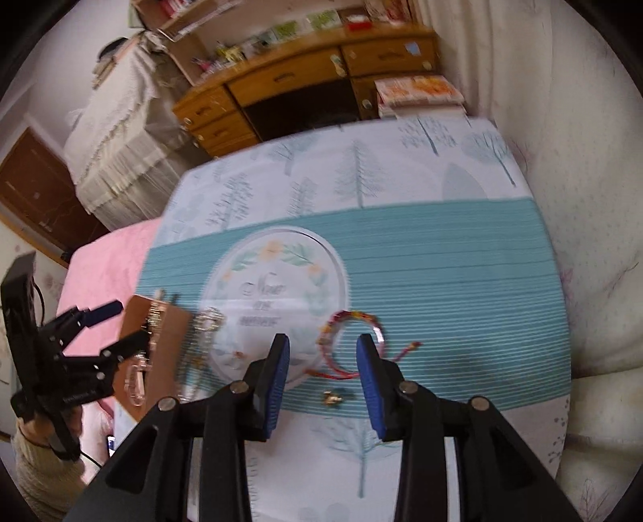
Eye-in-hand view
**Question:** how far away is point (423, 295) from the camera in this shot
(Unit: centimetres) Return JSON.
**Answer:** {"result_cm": 22.2}

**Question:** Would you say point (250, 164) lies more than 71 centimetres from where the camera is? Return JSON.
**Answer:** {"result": false}

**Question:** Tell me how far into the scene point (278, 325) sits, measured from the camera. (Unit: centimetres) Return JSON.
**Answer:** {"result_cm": 25.9}

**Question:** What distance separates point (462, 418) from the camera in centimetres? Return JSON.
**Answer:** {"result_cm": 6.3}

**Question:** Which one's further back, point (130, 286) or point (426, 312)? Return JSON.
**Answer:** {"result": "point (130, 286)"}

